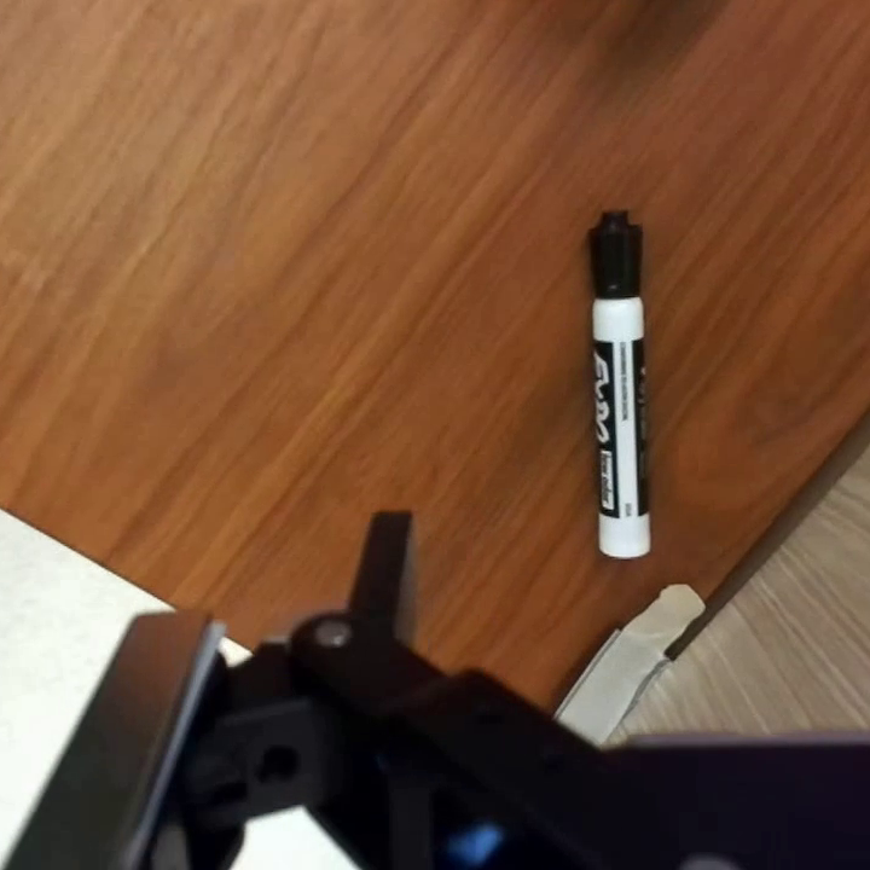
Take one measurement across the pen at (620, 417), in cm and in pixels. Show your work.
Real size ≈ 11.9 cm
Edge pixels: (615, 210), (624, 559)
Size in the image = √((624 - 615)² + (559 - 210)²) = 349 px
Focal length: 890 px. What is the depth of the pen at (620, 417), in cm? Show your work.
Distance from the camera = focal length · real size / size in the image = 890 · 11.9 / 349 = 30.3 cm
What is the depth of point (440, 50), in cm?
27.1
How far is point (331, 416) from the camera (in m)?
0.30
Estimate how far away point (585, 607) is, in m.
0.33
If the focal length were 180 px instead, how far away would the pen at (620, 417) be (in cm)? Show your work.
Distance from the camera = focal length · real size / size in the image = 180 · 11.9 / 349 = 6.1 cm
